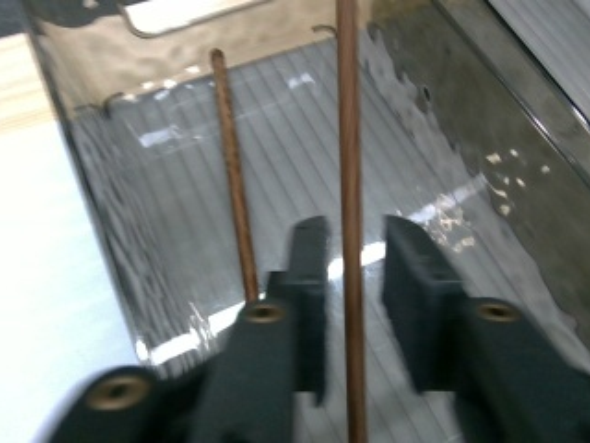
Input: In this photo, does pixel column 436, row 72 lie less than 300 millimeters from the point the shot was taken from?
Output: yes
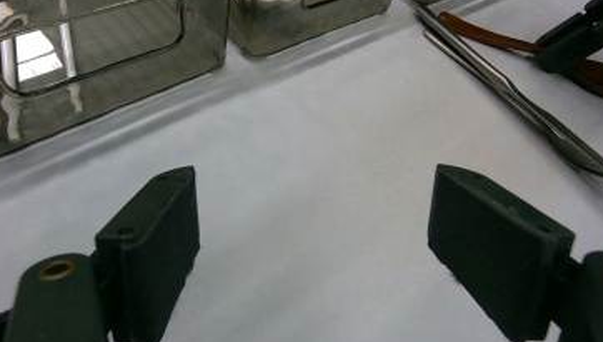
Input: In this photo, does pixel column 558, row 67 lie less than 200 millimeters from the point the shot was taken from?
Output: no
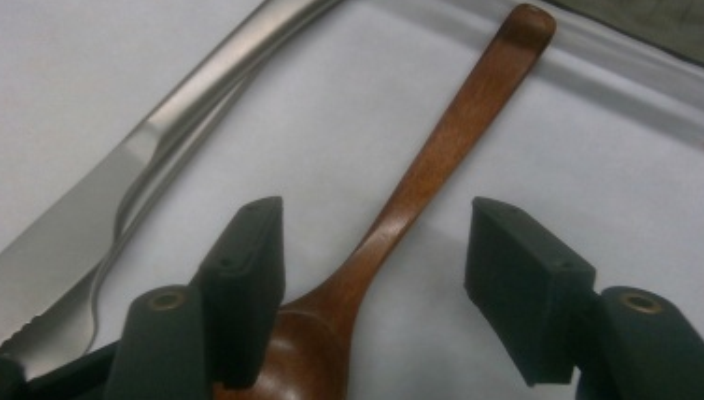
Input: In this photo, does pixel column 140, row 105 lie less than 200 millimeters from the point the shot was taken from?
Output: yes
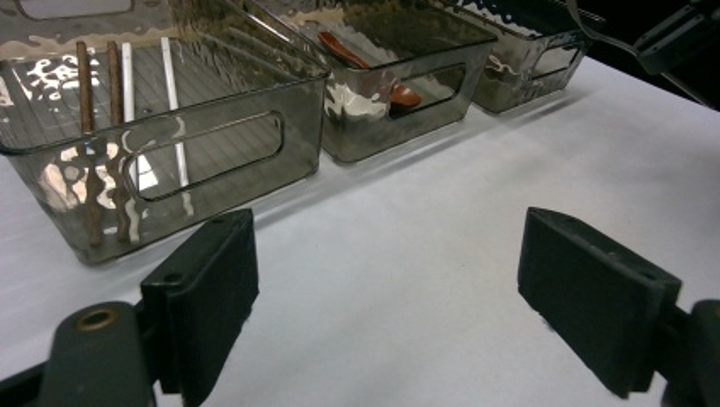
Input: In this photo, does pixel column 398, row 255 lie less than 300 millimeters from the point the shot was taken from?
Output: yes
